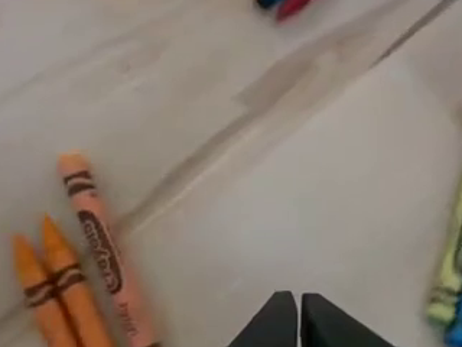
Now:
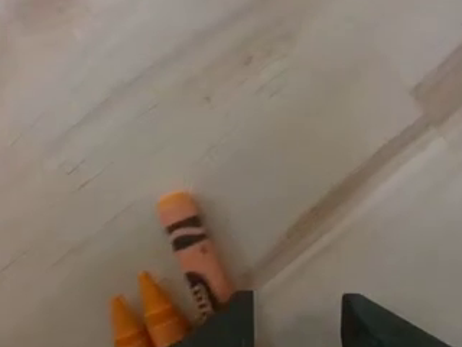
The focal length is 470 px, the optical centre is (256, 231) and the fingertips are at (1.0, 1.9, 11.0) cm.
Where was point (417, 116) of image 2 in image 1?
[242, 113]
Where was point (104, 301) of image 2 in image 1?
[6, 237]
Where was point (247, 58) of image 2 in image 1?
[127, 67]
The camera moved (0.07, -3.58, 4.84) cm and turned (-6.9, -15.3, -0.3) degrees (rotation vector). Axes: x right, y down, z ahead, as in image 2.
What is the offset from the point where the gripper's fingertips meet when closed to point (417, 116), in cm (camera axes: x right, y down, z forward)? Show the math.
In image 1: (242, 113)
Lens distortion: small
With the camera's turn undone = (242, 113) rotated by (6.9, 15.3, 0.3) degrees = (373, 46)
Shift in y = 46 - 116 = -70 px
Pixels from centre = 46 - 231 = -185 px
Depth = (focal length * move down - pixels from centre * move ahead) / shift = (470 * (-3.58) - (-185) * 4.84) / (-70) = (-1682.6 - (-895.4)) / (-70) = -787.2 / (-70) = 11.2 cm
Right of the camera = (x - centre x) * depth / focal length = (417 - 256) * 11.2 / 470 = 3.8 cm
Down from the camera = (y - centre y) * depth / focal length = (116 - 231) * 11.2 / 470 = -2.7 cm
Offset = (right, down, depth) - fingertips = (3.8, -2.7, 11.2) - (1.0, 1.9, 11.0) = (2.8, -4.6, 0.2) cm
Would the fingertips close on that exact spot? no
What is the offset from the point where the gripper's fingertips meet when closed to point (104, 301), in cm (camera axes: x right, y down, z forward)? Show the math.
In image 1: (6, 237)
Lens distortion: small
With the camera's turn undone = (6, 237) rotated by (6.9, 15.3, 0.3) degrees = (149, 181)
Shift in y = 181 - 301 = -120 px
Pixels from centre = 181 - 231 = -50 px
Depth = (focal length * move down - pixels from centre * move ahead) / shift = (470 * (-3.58) - (-50) * 4.84) / (-120) = (-1682.6 - (-242)) / (-120) = -1440.6 / (-120) = 12.0 cm
Right of the camera = (x - centre x) * depth / focal length = (104 - 256) * 12.0 / 470 = -3.9 cm
Down from the camera = (y - centre y) * depth / focal length = (301 - 231) * 12.0 / 470 = 1.8 cm
Offset = (right, down, depth) - fingertips = (-3.9, 1.8, 12.0) - (1.0, 1.9, 11.0) = (-4.9, -0.1, 1.0) cm
Would the fingertips close on that exact spot? maybe
